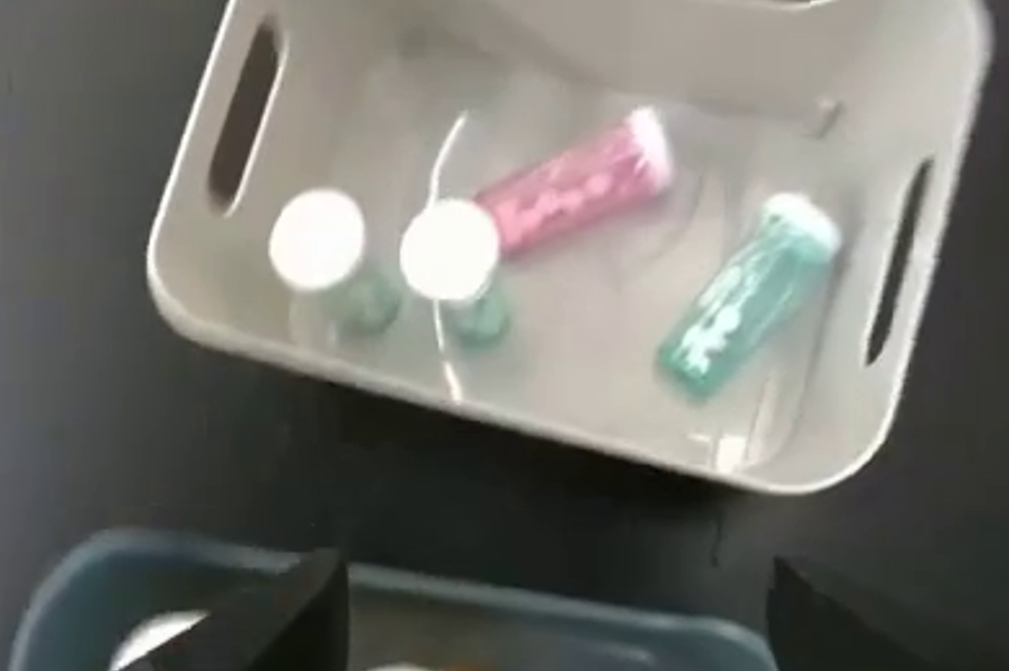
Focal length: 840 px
What does the teal bottle near [739, 292] measure lengthwise? I need it in centimeters. No need to be exact. Say it as you would aloud.
seven centimetres
Find the depth of the white bin near [868, 73]. I need it in centimeters. No need to be exact. Say it as you would aloud.
twenty-four centimetres
Could you estimate how far the pink bottle near [576, 181] is from the camera? I need it in centimeters. No need to be exact. Say it as you would aloud.
twenty-seven centimetres
